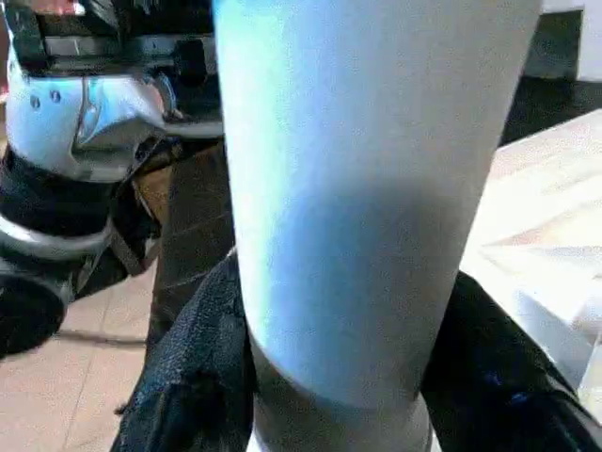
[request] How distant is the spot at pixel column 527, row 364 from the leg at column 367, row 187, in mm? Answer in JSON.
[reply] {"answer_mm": 45}
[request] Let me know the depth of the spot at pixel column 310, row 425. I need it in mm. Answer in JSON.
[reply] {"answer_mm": 75}
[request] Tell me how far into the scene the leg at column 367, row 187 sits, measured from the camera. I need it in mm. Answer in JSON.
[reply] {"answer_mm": 46}
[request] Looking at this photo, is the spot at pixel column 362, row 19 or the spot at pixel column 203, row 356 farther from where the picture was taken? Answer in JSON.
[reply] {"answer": "spot at pixel column 203, row 356"}
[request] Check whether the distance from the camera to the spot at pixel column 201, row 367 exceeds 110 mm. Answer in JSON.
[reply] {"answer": false}
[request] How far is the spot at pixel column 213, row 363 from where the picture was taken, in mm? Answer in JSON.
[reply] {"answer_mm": 65}
